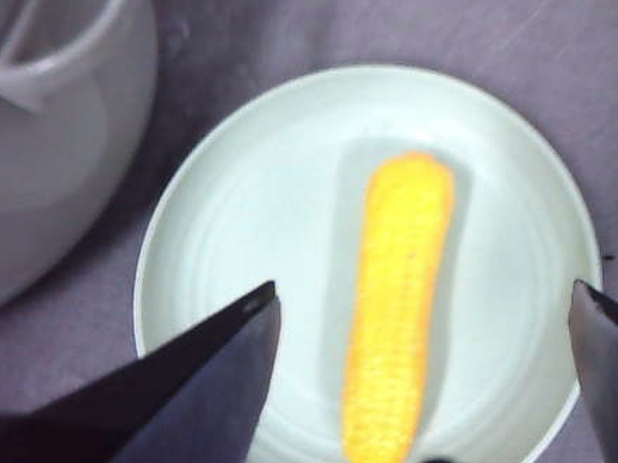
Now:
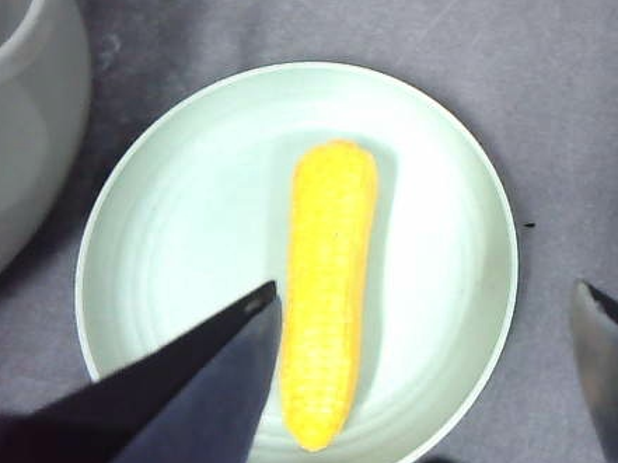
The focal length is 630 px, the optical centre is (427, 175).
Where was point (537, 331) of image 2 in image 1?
hidden
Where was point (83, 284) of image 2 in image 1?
[143, 285]
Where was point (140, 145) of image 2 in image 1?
[209, 142]
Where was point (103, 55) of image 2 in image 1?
[171, 42]
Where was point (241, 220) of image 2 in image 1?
[306, 228]
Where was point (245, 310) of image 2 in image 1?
on the gripper
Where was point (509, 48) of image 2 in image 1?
[597, 64]
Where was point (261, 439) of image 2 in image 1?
out of view
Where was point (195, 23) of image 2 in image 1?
[268, 14]
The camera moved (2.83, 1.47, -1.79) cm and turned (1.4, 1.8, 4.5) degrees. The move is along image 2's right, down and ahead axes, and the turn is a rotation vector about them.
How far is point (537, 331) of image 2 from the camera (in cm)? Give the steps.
Same point in image 1: hidden, so can't triangulate
Depth by eye ≈ 30.6 cm
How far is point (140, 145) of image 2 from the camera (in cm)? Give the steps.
Same point in image 1: (209, 142)
Lens distortion: small
Without the rotation = (209, 142) rotated by (-1.4, -1.8, -4.5) degrees = (185, 175)
Parallax in x = 185 − 140 = 45 px
Pixels from centre = 185 − 427 = -242 px
Depth = (focal length × move right − pixels from centre × move ahead) / parallax = (630 × 2.83 − (-242) × (-1.79)) / 45 = (1782.9 − 433.18) / 45 = 1349.72 / 45 = 30.0 cm
